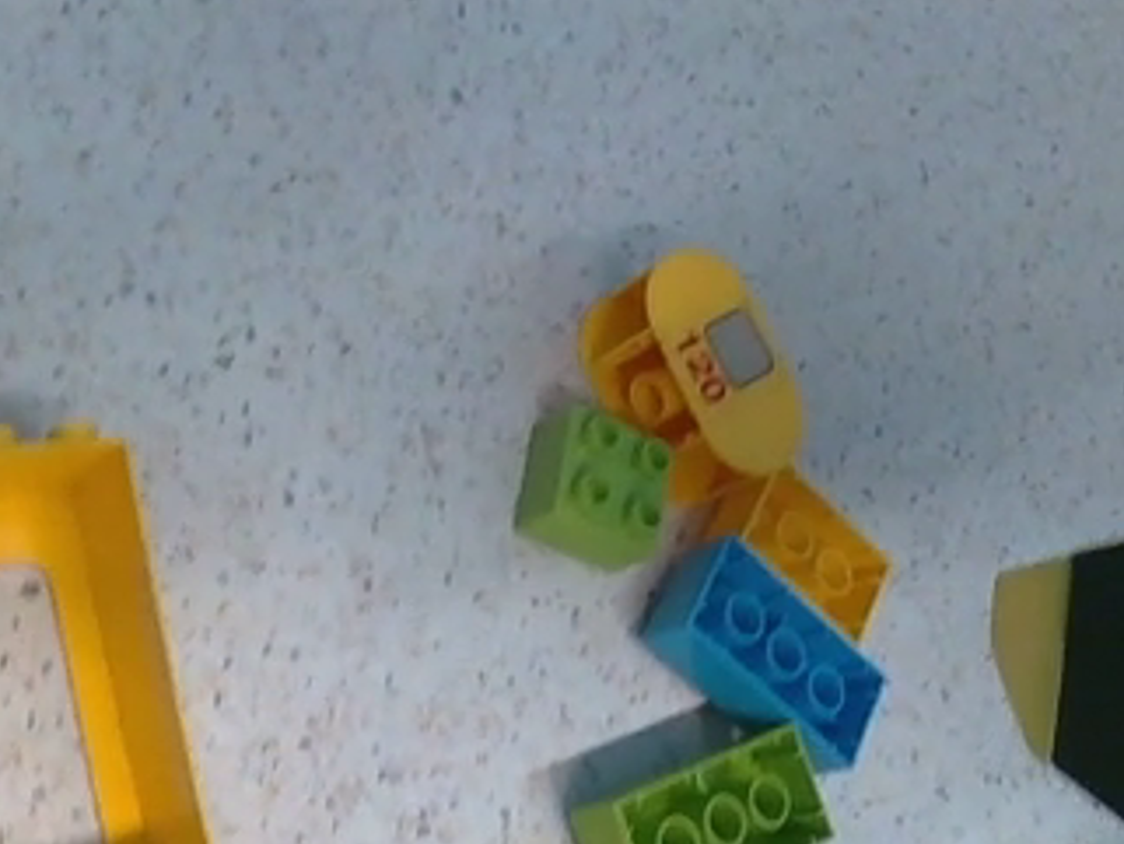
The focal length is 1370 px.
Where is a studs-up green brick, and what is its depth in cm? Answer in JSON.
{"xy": [597, 474], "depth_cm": 33.4}
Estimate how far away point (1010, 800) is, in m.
0.424
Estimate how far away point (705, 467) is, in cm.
35.7
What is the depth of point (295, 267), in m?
0.328
